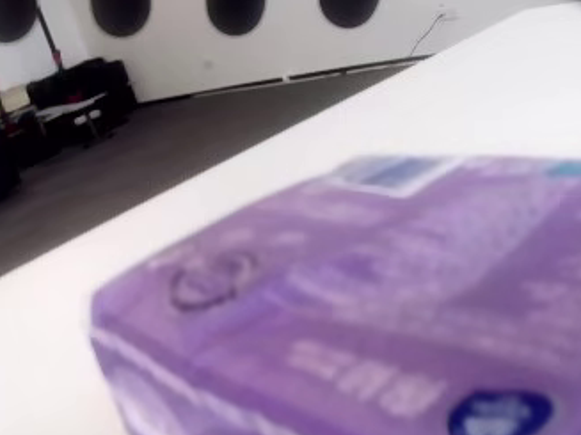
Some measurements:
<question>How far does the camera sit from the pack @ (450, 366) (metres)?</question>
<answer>0.091</answer>
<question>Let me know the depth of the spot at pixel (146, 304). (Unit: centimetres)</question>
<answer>14.4</answer>
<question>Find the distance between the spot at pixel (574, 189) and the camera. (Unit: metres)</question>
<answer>0.129</answer>
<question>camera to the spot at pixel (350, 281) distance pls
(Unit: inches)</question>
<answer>4.8</answer>
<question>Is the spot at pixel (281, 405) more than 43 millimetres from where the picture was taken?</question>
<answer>yes</answer>
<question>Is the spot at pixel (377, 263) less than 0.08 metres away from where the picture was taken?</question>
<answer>no</answer>
